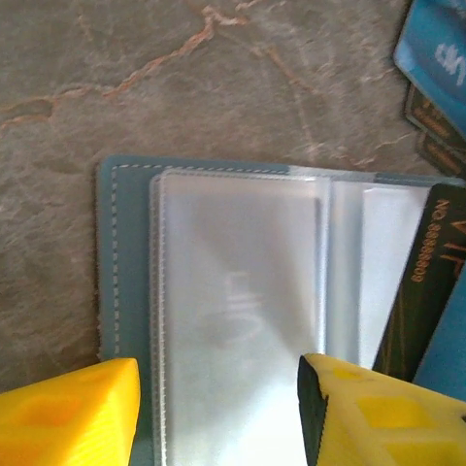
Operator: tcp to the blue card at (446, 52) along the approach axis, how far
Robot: Around 11.5cm.
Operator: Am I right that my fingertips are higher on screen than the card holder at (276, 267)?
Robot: No.
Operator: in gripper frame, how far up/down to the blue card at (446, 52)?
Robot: Up: 7.1cm.
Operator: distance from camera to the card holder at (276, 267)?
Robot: Around 11.4cm.
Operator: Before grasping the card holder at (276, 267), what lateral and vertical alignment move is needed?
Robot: Right: 1.8cm and up: 1.3cm.
